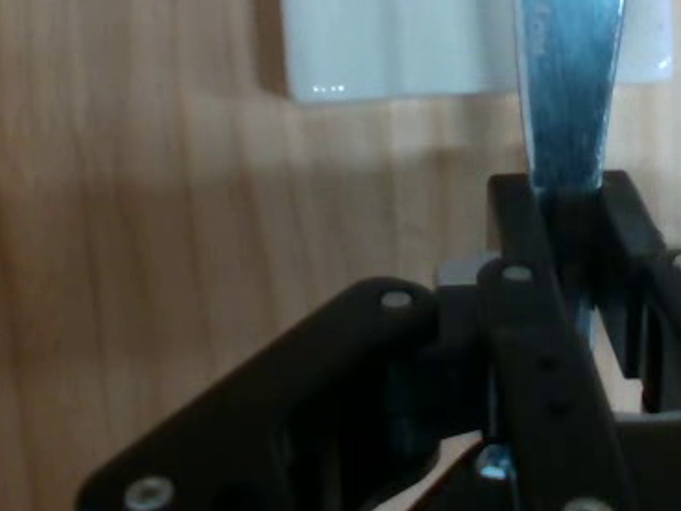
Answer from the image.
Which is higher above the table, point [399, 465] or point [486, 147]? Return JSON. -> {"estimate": "point [399, 465]"}
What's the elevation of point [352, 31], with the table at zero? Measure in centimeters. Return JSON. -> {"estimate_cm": 1.5}
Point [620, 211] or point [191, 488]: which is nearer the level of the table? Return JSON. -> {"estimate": "point [620, 211]"}
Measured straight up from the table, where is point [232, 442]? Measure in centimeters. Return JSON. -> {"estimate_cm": 11.4}
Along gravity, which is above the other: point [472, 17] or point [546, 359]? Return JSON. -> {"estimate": "point [546, 359]"}
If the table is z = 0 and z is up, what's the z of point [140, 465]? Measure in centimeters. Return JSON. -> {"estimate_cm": 11.8}
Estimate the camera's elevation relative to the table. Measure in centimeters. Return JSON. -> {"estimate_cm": 22.5}
